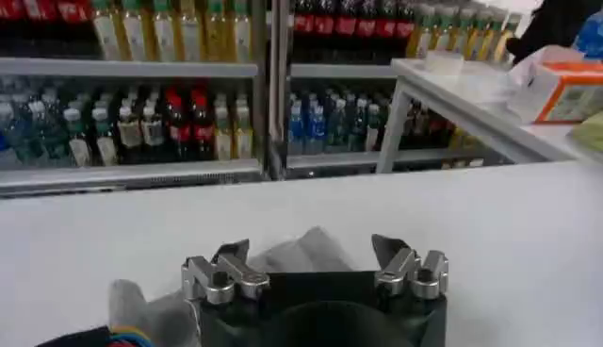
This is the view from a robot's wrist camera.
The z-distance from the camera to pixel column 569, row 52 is 22.5 inches.
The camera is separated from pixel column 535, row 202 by 13.0 inches.
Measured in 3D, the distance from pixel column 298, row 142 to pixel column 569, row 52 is 30.3 inches.
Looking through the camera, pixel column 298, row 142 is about 44.6 inches away.
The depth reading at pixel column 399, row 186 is 13.1 inches.
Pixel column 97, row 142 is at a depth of 38.7 inches.
